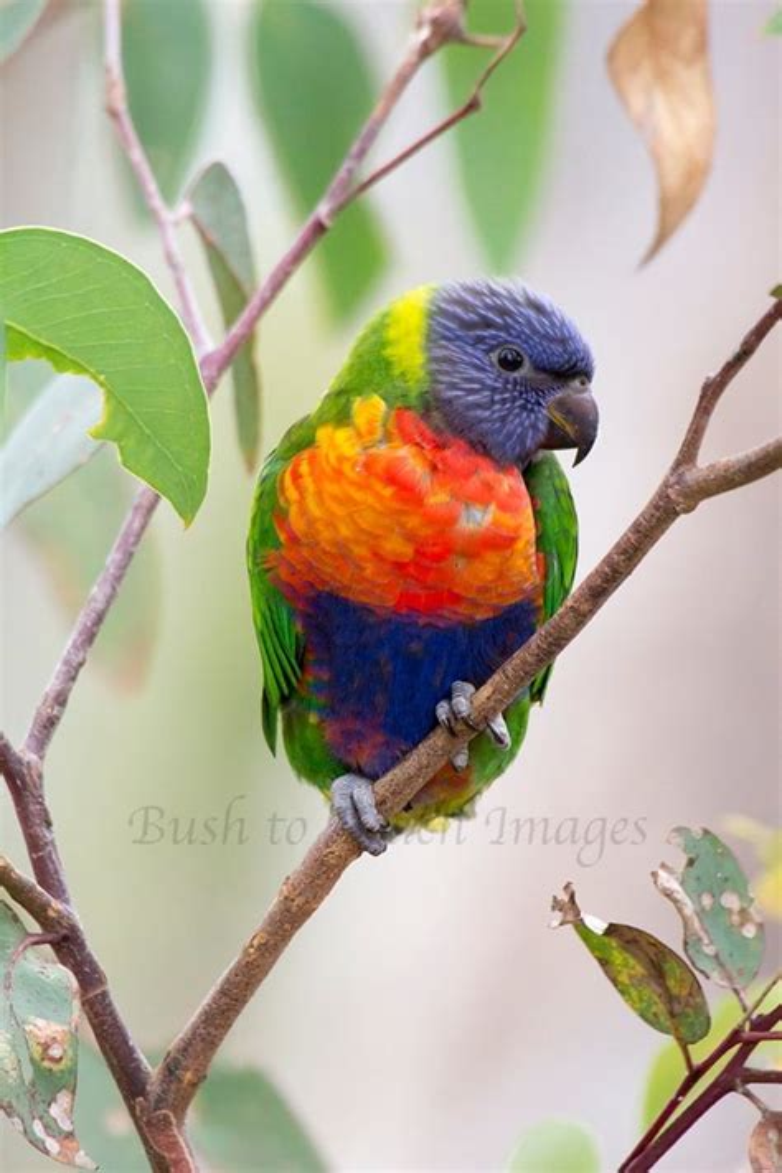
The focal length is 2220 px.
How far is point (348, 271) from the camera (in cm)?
65.6
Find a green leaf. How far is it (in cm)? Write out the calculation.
Location: (231, 286)
Opposite edges: (211, 164), (254, 464)
Span in the image = sqrt((254 - 211)**2 + (464 - 164)**2) = 303 px
True span ~ 8.2 cm
Depth = focal length * true span / span in the image = 2220 * 8.2 / 303 = 60.1 cm
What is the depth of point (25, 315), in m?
0.451
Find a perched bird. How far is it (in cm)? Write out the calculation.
Location: (416, 543)
Opposite edges: (342, 820), (495, 281)
Span in the image = sqrt((495 - 342)**2 + (820 - 281)**2) = 560 px
True span ~ 15.3 cm
Depth = focal length * true span / span in the image = 2220 * 15.3 / 560 = 60.7 cm
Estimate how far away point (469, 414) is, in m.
0.605
